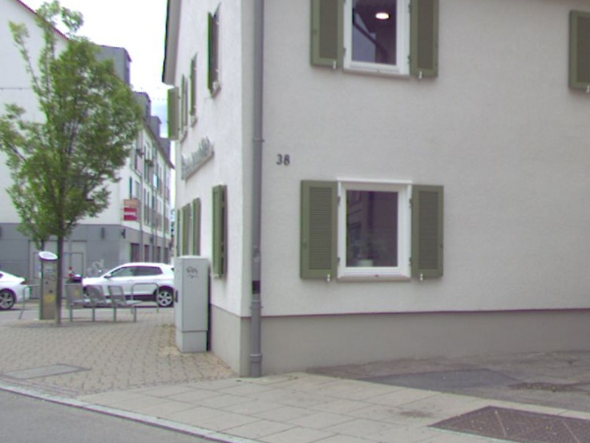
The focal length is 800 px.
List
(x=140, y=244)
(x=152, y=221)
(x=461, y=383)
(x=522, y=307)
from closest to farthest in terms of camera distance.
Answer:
(x=461, y=383) → (x=522, y=307) → (x=140, y=244) → (x=152, y=221)

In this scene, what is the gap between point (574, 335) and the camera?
10.7m

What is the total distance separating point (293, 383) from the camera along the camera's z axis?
9820 millimetres

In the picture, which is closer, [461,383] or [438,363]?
[461,383]

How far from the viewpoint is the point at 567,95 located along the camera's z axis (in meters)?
10.8

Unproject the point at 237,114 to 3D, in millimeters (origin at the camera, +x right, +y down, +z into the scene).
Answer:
(-655, -1262, 10125)

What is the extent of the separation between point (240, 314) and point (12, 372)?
15.2 ft

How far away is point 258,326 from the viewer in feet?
31.6

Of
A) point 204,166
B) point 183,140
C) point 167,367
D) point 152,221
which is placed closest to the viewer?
point 167,367

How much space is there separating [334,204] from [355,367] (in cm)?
200

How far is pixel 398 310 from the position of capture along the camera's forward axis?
10110mm

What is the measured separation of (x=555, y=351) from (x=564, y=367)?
1.78 ft

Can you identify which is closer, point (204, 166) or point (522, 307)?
point (522, 307)

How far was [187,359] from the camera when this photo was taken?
1236cm

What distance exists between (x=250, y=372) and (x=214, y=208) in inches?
98.4

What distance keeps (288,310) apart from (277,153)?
1.83 metres

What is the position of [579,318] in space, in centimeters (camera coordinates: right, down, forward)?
(400, 133, 1075)

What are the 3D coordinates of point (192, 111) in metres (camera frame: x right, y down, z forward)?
(-1.72, -1.88, 14.81)

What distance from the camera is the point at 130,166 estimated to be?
19.9 m

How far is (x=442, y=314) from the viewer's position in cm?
1026

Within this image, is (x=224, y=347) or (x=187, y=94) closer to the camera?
(x=224, y=347)

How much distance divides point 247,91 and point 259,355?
304cm

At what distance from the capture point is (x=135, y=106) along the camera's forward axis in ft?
66.5
